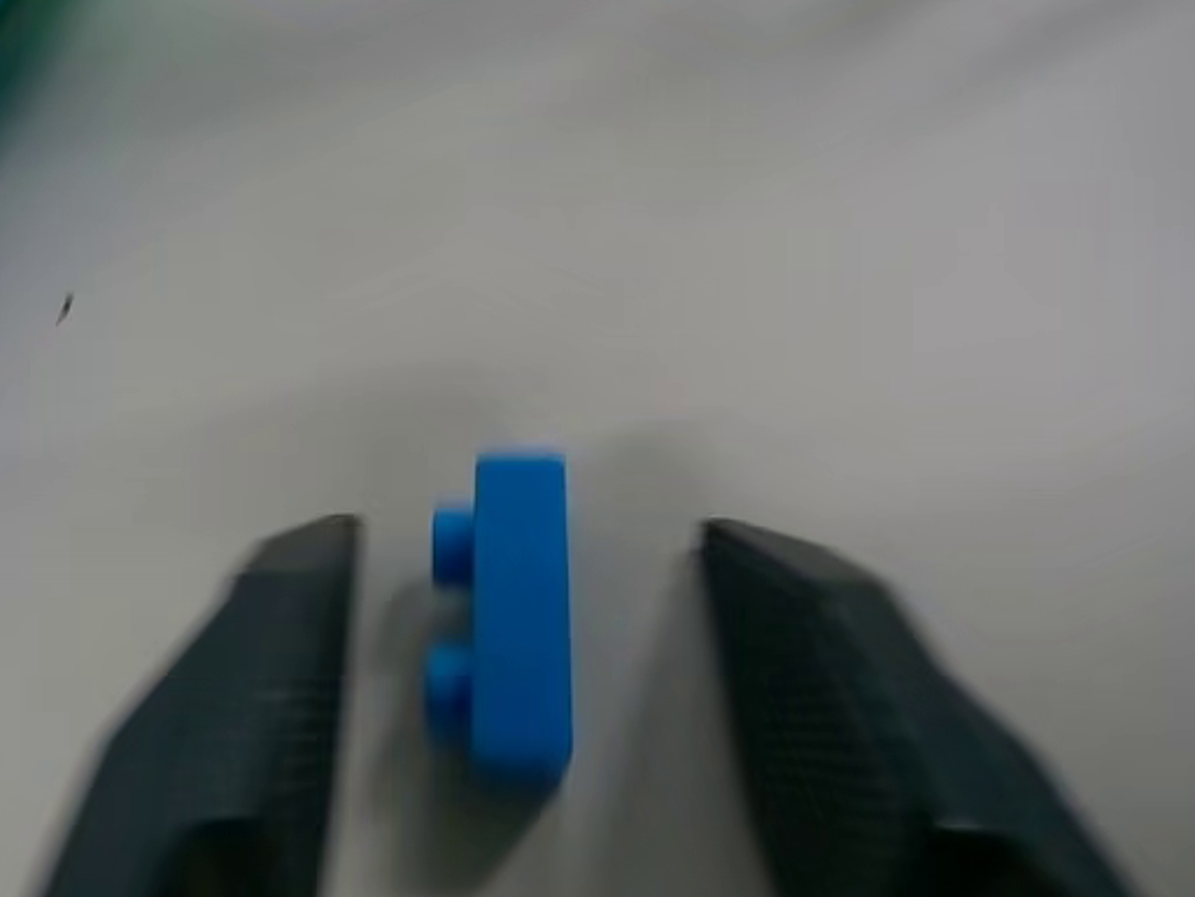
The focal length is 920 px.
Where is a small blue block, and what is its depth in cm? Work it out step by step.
Location: (515, 606)
Endpoints: (498, 453), (498, 781)
Apparent span = 781 - 453 = 328 px
True span ~ 3.4 cm
Distance = focal length * true span / apparent span = 920 * 3.4 / 328 = 9.5 cm
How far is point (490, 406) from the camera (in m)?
0.12
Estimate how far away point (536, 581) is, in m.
0.10
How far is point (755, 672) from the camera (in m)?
0.09
